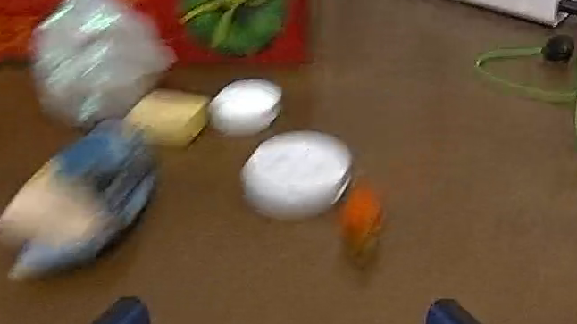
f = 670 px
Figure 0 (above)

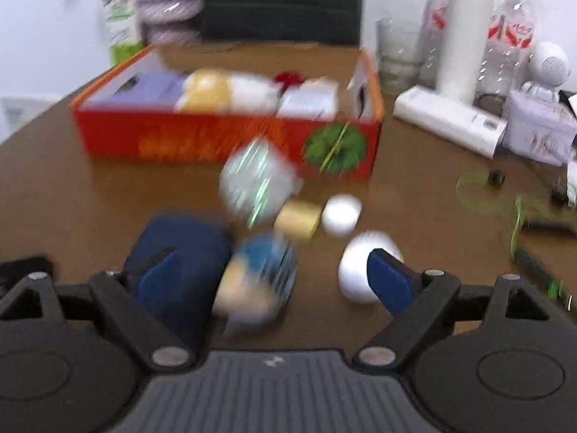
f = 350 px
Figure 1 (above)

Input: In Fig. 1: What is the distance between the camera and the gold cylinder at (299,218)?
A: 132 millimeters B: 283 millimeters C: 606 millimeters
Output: B
